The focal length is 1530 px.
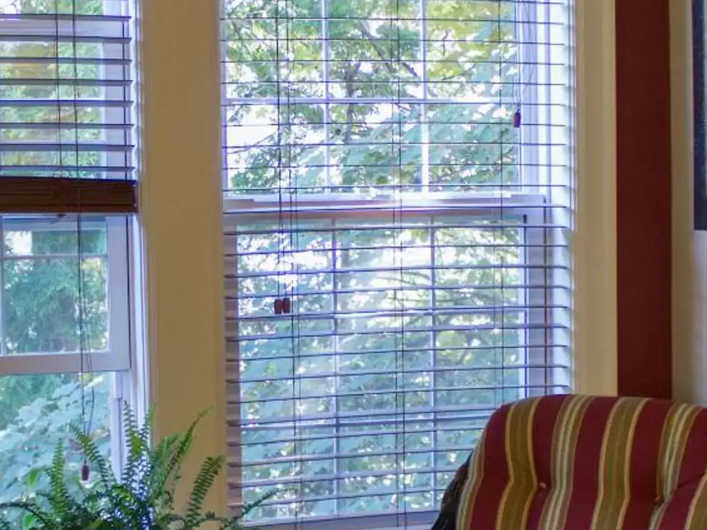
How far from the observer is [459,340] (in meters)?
3.52

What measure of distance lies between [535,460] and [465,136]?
77 cm

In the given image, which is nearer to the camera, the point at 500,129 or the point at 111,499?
the point at 111,499

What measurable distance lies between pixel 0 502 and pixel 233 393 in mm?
557

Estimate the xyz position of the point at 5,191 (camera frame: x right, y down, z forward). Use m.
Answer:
(-0.73, -0.16, 3.21)

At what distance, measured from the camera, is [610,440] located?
317 centimetres

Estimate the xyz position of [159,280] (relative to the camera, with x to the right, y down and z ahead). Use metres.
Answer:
(-0.42, 0.03, 3.29)

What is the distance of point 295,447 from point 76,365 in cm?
52

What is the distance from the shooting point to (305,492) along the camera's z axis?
11.3ft

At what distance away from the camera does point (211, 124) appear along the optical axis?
3.31m

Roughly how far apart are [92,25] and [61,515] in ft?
3.49

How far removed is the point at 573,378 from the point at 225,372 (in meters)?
0.82

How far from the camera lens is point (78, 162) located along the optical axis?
327cm

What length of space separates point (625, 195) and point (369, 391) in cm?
75

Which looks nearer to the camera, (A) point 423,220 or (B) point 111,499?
(B) point 111,499

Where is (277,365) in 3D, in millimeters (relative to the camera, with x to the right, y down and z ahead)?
(-170, 225, 3408)

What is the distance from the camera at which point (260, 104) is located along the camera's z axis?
339 centimetres

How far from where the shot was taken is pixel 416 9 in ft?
11.3

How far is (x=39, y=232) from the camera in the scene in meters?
3.29

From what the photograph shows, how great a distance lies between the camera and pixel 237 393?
3387 millimetres
